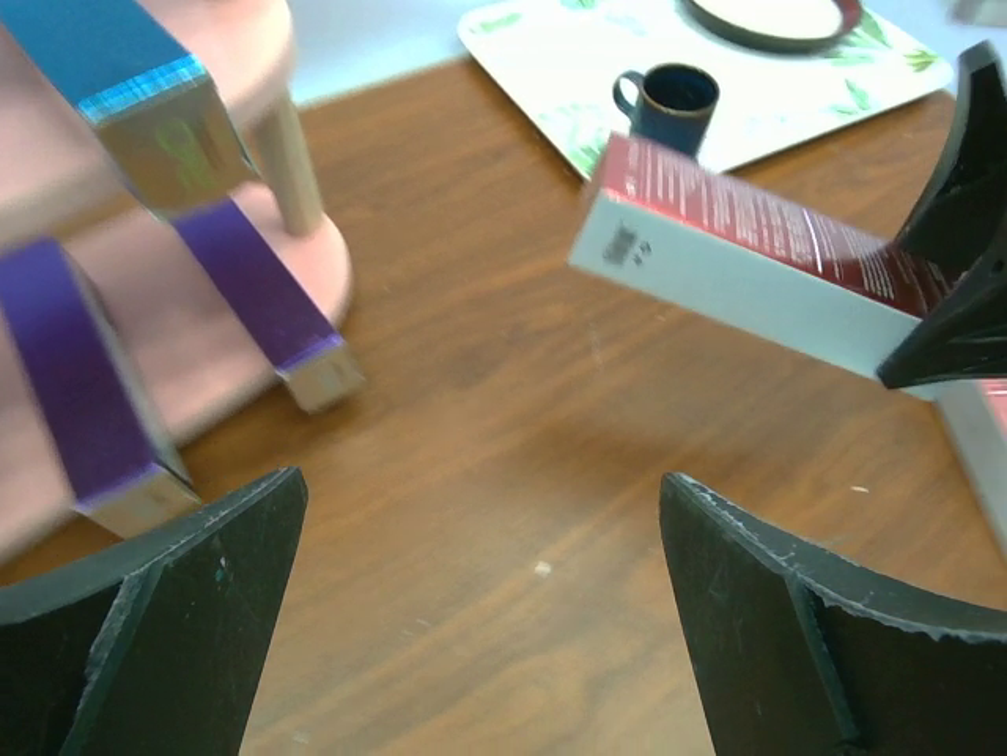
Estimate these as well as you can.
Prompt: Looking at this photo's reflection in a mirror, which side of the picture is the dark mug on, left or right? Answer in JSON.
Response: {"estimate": "left"}

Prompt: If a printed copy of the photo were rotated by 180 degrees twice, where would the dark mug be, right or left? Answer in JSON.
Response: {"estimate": "right"}

